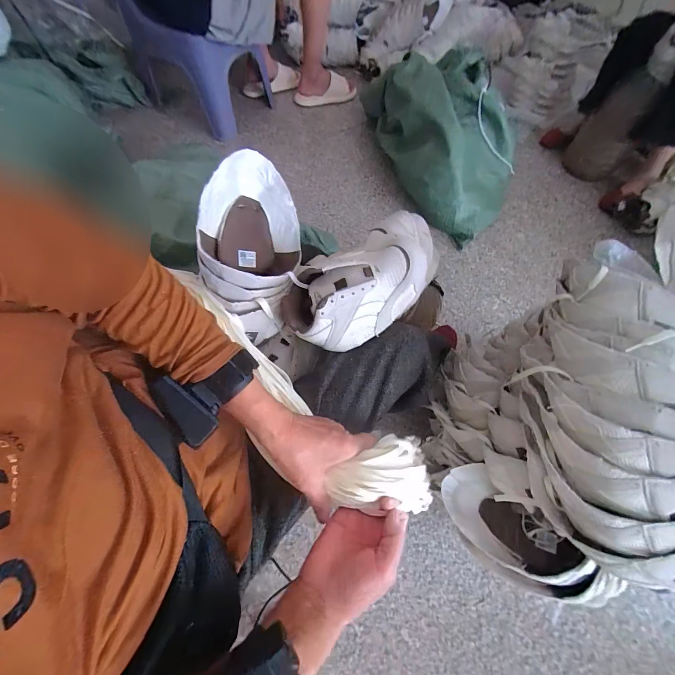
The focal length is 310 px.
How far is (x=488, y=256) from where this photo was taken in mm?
1032

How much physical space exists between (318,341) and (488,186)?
3.295 feet

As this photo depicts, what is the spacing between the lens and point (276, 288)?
0.47m

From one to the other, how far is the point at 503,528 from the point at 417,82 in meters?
1.16

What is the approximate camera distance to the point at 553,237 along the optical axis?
1092 millimetres

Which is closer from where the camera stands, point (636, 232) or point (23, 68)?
point (23, 68)

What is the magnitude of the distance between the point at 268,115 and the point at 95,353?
1380mm

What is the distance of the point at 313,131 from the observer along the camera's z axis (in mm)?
1252

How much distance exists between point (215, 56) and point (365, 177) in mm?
624

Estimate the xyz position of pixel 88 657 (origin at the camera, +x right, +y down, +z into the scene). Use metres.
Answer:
(-0.145, 0.187, 0.180)

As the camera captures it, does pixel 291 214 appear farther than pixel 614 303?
Yes

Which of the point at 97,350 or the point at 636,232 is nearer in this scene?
the point at 97,350

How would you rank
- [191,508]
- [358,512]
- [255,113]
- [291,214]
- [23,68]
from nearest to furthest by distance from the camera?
1. [191,508]
2. [358,512]
3. [291,214]
4. [23,68]
5. [255,113]

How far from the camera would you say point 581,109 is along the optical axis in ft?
3.79

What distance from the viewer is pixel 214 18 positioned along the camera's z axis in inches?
40.64

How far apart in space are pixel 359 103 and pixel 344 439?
141.5 cm

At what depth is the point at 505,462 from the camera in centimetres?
45.3

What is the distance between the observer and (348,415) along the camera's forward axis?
1.379 ft

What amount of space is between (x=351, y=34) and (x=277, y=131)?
546mm

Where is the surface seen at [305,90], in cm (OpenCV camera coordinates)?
(-13.5, -104.8, 131.0)

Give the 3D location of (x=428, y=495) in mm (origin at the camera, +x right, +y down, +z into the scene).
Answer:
(109, 190, 369)

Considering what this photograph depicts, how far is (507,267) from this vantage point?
3.328 feet

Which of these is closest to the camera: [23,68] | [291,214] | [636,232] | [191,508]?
[191,508]
